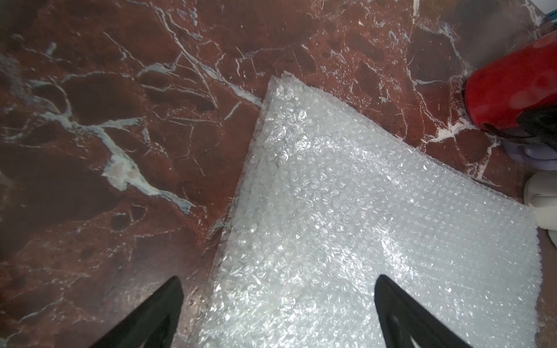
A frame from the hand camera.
<question>Less than 53mm from the camera: is that where the point at (143, 315) is? Answer yes or no.</question>
<answer>No</answer>
<question>Is the point at (120, 59) further back in the scene than the point at (494, 317)? Answer yes or no.</question>
<answer>No</answer>
<question>please estimate depth for the point at (491, 105)
A rough figure will do.</question>
<answer>~239mm</answer>
<question>depth of the point at (115, 238)
A rough figure will do.</question>
<answer>~140mm</answer>
